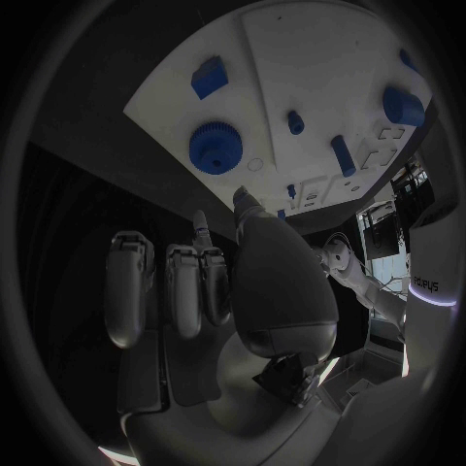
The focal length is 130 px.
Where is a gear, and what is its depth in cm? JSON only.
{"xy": [216, 148], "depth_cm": 12.0}
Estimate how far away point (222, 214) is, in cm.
32.4
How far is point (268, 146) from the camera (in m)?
0.145
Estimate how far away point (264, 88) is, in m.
0.075
